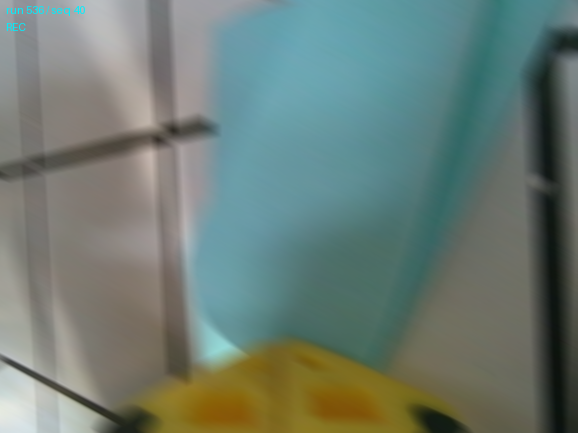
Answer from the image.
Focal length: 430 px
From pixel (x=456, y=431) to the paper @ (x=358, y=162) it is 45 millimeters.
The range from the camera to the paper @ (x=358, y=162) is 78 millimeters.
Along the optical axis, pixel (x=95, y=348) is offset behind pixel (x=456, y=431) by 104 millimeters.
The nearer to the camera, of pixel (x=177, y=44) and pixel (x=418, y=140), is pixel (x=418, y=140).
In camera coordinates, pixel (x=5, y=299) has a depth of 219 millimeters.
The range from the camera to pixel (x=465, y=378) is 80 millimeters.
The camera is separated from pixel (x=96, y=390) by 164 millimeters.
